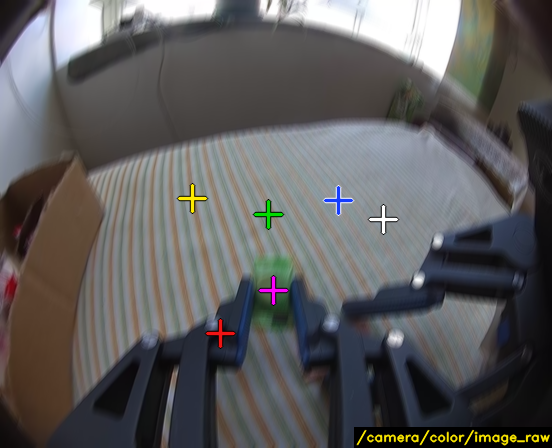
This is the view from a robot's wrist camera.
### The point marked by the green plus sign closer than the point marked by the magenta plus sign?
no

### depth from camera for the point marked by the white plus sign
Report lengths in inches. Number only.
7

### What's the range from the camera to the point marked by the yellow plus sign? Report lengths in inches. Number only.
7

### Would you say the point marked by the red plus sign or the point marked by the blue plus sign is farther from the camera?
point marked by the blue plus sign

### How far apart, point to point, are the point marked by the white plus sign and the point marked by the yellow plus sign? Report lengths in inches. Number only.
7

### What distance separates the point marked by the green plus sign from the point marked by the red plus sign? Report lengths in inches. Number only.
4

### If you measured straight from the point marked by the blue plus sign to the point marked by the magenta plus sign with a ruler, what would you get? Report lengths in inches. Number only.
4

